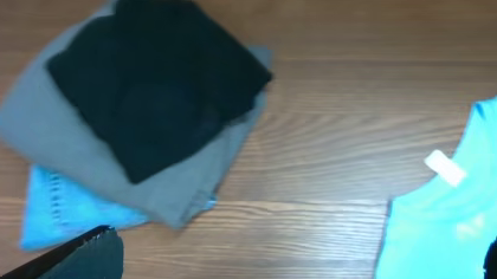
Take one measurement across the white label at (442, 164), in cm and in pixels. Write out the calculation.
True size ≈ 5.2 cm
Endpoints: (430, 154), (460, 181)
Apparent size = √((460 − 430)² + (181 − 154)²) = 40 px
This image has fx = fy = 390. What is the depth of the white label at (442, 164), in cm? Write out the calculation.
Depth = focal length × true size ÷ apparent size = 390 × 5.2 ÷ 40 = 50.7 cm
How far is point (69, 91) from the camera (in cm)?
41.7
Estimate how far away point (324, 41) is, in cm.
59.4
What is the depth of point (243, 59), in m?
0.482
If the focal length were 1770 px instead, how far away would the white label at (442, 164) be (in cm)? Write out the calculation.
Depth = focal length × true size ÷ apparent size = 1770 × 5.2 ÷ 40 = 230.1 cm
